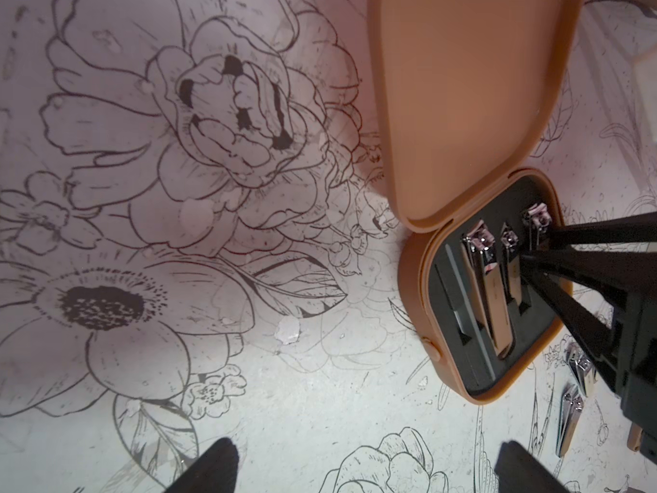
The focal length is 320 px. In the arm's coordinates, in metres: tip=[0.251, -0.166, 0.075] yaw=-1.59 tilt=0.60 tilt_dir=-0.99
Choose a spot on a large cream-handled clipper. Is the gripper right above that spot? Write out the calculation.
Large cream-handled clipper: pixel (489, 303)
Spot straight below the gripper: (301, 373)
Gap right in the image ≈ 0.103 m
Gap up in the image ≈ 0.024 m
Image right, in the arm's axes = (cos(yaw), sin(yaw)) = (cos(-1.59), sin(-1.59)) = (-0.019, -1.000)
Image up, in the arm's axes = (-sin(yaw), cos(yaw)) = (1.000, -0.019)
Move = gap right × image right + gap up × image up = 0.103 × (-0.019, -1.000) + 0.024 × (1.000, -0.019) = (0.022, -0.103) m
New position = tip + move = (0.251, -0.166) + (0.022, -0.103) = (0.273, -0.269) m
Length of the move = √(0.022² + (-0.103)²) = 0.105 m
Lined up (within 0.02 m)? 0.105 ≥ 0.02, so no
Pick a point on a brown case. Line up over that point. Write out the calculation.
Brown case: pixel (441, 143)
Spot straight below the gripper: (301, 373)
Gap right in the image ≈ 0.061 m
Gap up in the image ≈ 0.099 m
Image right, in the arm's axes = (cos(yaw), sin(yaw)) = (cos(-1.59), sin(-1.59)) = (-0.019, -1.000)
Image up, in the arm's axes = (-sin(yaw), cos(yaw)) = (1.000, -0.019)
Move = gap right × image right + gap up × image up = 0.061 × (-0.019, -1.000) + 0.099 × (1.000, -0.019) = (0.098, -0.063) m
New position = tip + move = (0.251, -0.166) + (0.098, -0.063) = (0.349, -0.229) m
Length of the move = √(0.098² + (-0.063)²) = 0.117 m
Lined up to begin with (within 0.02 m)? 0.117 ≥ 0.02, so no
